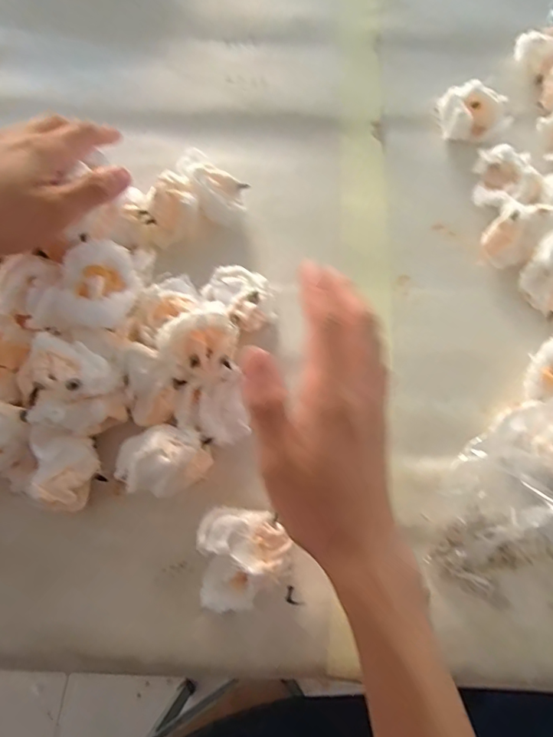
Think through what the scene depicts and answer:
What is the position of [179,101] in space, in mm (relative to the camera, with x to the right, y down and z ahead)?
(-97, -268, 489)

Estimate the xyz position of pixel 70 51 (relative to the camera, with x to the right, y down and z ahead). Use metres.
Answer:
(-0.216, -0.331, 0.509)

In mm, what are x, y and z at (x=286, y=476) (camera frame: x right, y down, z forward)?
(5, 56, 253)

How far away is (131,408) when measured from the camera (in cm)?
36.3

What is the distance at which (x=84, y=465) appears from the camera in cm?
33.8

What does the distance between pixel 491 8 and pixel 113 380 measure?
0.549m

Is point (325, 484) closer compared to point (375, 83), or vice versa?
point (325, 484)

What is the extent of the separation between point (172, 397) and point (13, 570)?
0.158 metres

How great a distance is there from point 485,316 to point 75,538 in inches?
14.11

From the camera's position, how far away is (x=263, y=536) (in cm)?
32.1

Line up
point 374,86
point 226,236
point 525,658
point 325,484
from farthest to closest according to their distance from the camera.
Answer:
1. point 374,86
2. point 226,236
3. point 525,658
4. point 325,484

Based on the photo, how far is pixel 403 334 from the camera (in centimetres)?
40.1

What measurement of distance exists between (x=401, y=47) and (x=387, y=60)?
0.023 metres

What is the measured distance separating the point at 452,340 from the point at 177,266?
242 mm

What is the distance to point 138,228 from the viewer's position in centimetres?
40.9

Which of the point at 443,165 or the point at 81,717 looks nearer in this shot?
the point at 443,165

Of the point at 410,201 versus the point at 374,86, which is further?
the point at 374,86

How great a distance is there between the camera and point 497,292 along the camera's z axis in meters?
0.410

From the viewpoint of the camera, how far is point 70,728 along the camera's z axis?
0.882 m

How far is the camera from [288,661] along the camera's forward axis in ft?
1.042

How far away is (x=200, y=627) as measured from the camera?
0.321 m

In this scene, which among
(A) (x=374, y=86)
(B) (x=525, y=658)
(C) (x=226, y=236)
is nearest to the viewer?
(B) (x=525, y=658)

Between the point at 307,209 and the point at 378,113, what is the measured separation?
136mm
